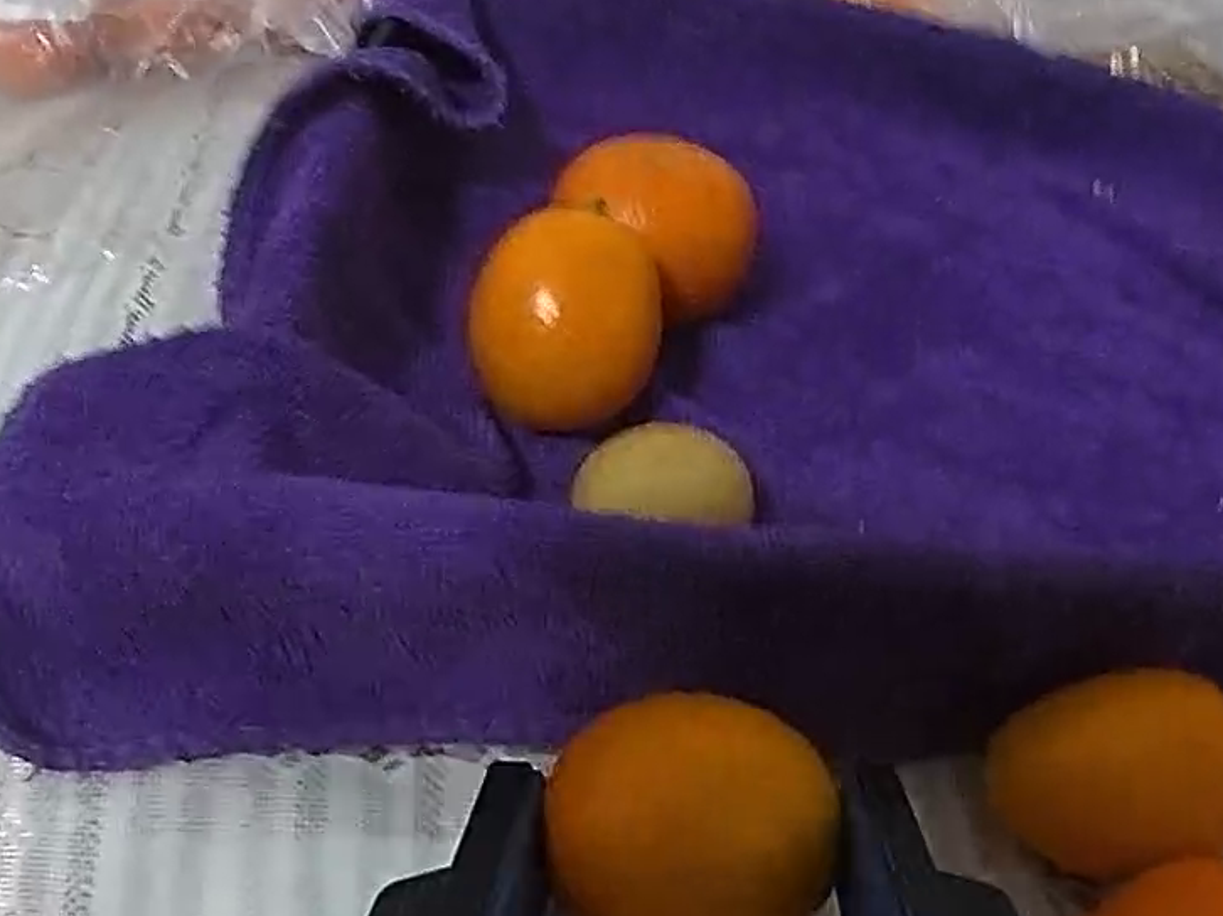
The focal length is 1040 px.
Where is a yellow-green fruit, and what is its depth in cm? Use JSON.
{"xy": [666, 475], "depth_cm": 14.3}
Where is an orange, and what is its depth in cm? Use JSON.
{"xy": [694, 829], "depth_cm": 10.5}
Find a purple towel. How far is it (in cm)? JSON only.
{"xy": [876, 374], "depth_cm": 20.1}
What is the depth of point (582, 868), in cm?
10.7
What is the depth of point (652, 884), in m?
0.104
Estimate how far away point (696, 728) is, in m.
0.112
